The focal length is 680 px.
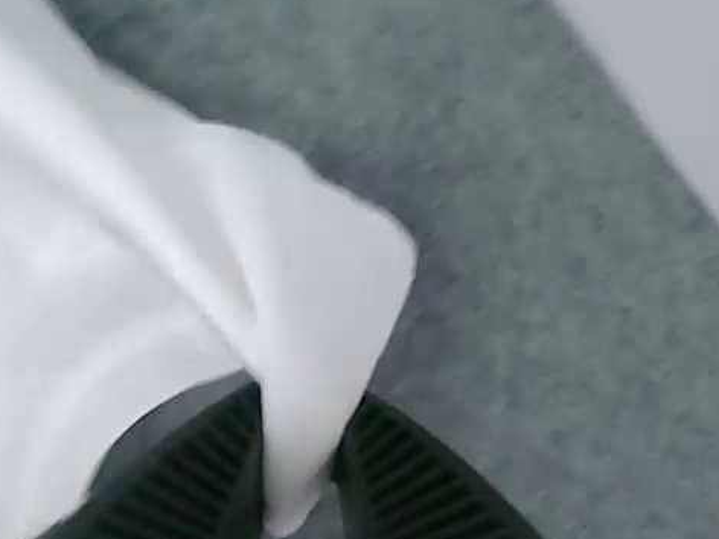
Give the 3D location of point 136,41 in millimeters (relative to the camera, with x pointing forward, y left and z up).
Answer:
(239, 78, 80)

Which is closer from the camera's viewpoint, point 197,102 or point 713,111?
point 197,102

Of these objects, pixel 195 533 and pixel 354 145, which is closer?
pixel 195 533

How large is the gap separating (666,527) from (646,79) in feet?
0.849

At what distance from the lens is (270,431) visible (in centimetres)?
11.7

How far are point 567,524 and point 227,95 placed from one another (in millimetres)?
277

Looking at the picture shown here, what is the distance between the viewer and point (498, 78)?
0.330 meters

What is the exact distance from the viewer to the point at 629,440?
0.390 meters

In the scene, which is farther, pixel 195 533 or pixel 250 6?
pixel 250 6

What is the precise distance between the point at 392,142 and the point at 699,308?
0.240 metres

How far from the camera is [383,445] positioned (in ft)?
0.353

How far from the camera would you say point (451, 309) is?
1.046ft

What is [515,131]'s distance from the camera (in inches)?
13.26

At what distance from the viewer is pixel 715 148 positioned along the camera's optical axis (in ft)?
1.240

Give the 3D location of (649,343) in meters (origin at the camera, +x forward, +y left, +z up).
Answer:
(0.395, -0.166, -0.042)

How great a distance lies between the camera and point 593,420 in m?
0.373

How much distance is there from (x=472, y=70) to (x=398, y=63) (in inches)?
1.70

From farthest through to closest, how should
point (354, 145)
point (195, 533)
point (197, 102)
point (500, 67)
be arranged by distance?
1. point (500, 67)
2. point (354, 145)
3. point (197, 102)
4. point (195, 533)

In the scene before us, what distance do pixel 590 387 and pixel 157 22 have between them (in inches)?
10.95

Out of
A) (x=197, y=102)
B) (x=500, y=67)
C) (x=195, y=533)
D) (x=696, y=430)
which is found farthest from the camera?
(x=696, y=430)

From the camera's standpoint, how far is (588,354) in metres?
0.369

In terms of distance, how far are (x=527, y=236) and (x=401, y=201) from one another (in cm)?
7.9

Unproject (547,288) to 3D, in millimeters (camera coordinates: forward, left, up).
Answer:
(351, -96, -10)
